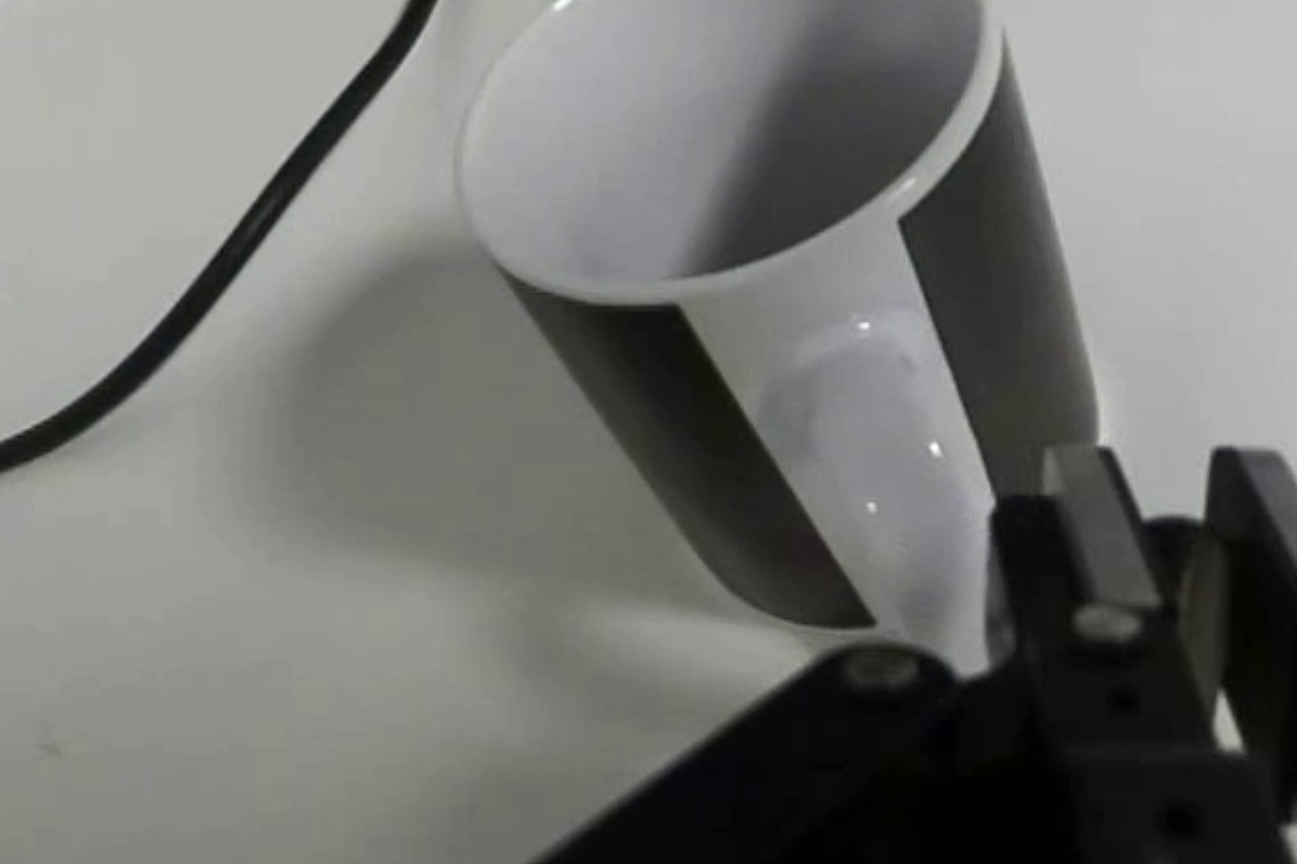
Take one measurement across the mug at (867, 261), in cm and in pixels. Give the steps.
Physical span: about 8.2 cm
Edges: (615, 439), (1032, 146)
Span in pixels = sqrt((1032 - 615)^2 + (439 - 146)^2) = 510 px
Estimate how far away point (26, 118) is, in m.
0.508
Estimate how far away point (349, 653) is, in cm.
33.4
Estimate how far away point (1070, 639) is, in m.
0.128
